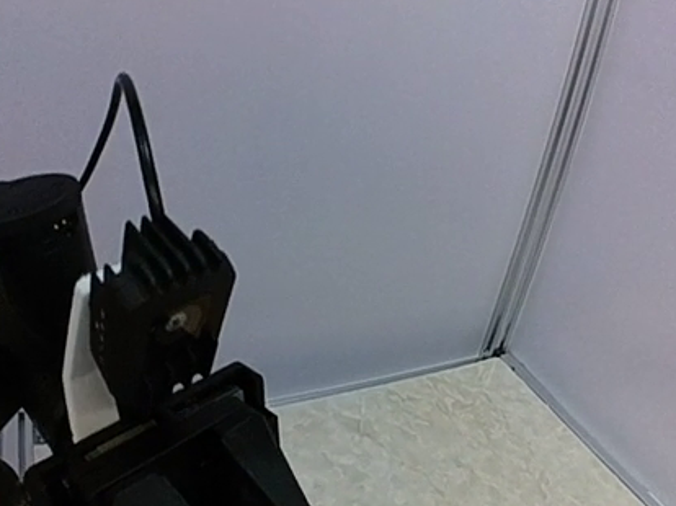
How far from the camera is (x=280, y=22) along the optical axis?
0.531 m

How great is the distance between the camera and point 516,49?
0.664 meters

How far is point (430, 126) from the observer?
0.669m

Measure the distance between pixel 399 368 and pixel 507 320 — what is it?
7.82 inches

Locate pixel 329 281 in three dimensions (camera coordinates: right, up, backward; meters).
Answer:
(-0.012, -0.037, -0.721)

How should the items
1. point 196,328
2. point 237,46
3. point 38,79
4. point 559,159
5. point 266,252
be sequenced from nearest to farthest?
1. point 196,328
2. point 38,79
3. point 237,46
4. point 266,252
5. point 559,159

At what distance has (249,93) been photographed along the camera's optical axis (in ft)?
1.828

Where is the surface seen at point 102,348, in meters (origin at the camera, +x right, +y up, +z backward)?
(-0.066, -0.026, -0.145)

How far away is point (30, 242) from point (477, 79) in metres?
0.591

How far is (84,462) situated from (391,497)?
504 millimetres

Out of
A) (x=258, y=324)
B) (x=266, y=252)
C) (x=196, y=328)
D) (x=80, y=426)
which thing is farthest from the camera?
(x=258, y=324)

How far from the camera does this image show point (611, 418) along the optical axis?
70.2 cm

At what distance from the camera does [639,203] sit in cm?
65.0

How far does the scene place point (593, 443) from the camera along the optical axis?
0.711 metres

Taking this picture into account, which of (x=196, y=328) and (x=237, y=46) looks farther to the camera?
(x=237, y=46)

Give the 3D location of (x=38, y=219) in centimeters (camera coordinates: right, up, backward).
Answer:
(-11.8, 1.4, -19.8)

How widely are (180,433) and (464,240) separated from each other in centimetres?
65.8

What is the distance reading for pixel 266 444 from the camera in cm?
18.6

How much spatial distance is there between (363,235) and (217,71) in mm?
284

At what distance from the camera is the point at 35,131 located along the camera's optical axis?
0.481 metres

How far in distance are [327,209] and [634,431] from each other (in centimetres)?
51.4

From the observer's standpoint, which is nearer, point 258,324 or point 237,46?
point 237,46
